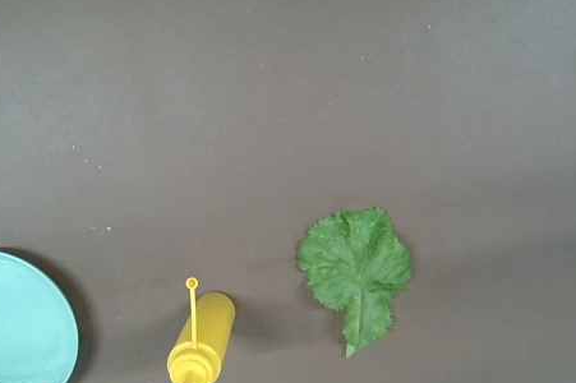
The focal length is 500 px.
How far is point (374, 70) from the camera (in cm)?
50.6
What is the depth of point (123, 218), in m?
0.55
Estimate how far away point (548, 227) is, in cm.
53.6
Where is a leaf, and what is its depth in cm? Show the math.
Pixel: (353, 259)
Opposite edges: (328, 217), (390, 326)
Size in the image = √((390 − 328)² + (326 − 217)²) = 125 px
Real size ≈ 14.4 cm
Distance from the camera = focal length × real size / size in the image = 500 × 14.4 / 125 = 57.6 cm
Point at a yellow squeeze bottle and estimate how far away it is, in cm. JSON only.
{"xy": [197, 355], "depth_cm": 28.7}
